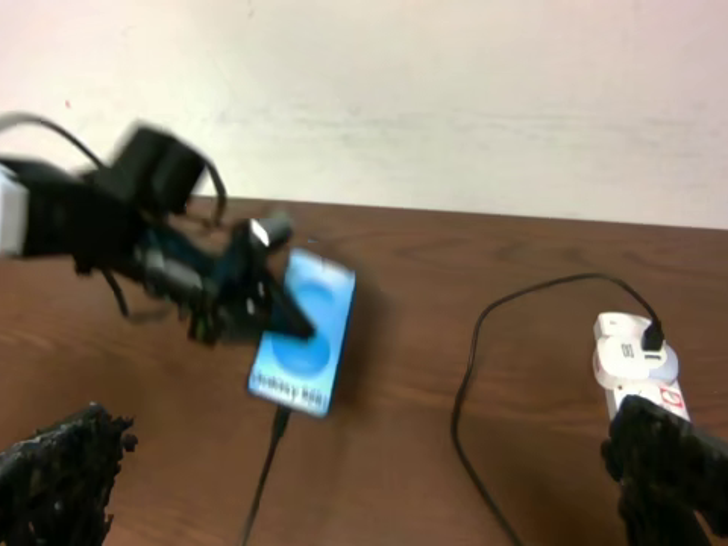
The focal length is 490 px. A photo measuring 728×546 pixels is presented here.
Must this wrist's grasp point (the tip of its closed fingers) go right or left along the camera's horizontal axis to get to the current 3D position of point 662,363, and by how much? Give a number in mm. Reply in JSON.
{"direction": "right", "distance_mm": 279}

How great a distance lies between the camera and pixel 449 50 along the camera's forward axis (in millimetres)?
601

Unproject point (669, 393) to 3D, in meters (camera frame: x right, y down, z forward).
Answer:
(0.293, 0.115, 0.476)

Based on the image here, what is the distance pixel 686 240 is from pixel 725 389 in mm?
243

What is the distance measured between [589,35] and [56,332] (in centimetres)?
75.3

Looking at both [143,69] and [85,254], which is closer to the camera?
[85,254]

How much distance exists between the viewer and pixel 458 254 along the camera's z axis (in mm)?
687

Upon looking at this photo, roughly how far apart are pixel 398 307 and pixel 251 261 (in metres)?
0.253

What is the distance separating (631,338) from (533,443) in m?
0.140

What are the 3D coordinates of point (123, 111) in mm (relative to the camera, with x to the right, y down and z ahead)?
(-382, -257, 766)

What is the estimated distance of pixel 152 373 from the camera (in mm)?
575

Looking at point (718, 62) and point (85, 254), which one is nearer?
point (85, 254)

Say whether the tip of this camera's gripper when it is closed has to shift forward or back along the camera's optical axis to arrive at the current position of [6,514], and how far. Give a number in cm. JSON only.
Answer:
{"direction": "back", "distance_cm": 3.0}

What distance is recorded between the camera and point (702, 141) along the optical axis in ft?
2.017

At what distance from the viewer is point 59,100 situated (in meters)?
0.779

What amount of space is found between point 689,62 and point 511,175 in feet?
0.764

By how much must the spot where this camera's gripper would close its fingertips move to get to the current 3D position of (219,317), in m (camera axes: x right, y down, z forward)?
(-0.117, 0.003, 0.309)

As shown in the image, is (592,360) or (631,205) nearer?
(592,360)

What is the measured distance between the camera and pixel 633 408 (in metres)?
0.089

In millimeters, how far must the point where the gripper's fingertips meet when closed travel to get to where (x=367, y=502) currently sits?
391

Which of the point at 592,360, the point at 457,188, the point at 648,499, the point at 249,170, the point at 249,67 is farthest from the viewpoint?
the point at 249,170

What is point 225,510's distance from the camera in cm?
44.9

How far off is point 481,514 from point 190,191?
378 millimetres

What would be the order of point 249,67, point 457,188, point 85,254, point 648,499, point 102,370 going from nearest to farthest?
point 648,499
point 85,254
point 102,370
point 249,67
point 457,188

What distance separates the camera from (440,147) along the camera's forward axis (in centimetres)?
69.0

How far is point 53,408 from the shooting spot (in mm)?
547

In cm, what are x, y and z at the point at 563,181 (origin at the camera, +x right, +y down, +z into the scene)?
(27.6, -12.8, 68.7)
